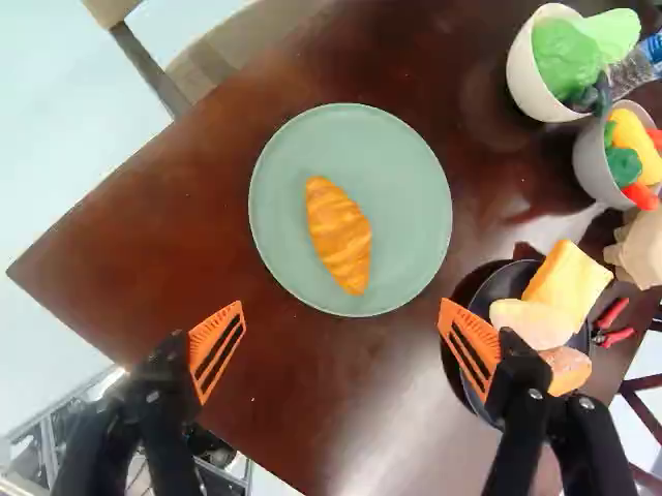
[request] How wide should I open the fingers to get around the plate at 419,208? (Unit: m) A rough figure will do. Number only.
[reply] 0.26
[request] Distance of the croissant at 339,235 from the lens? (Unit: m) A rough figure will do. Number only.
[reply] 0.26
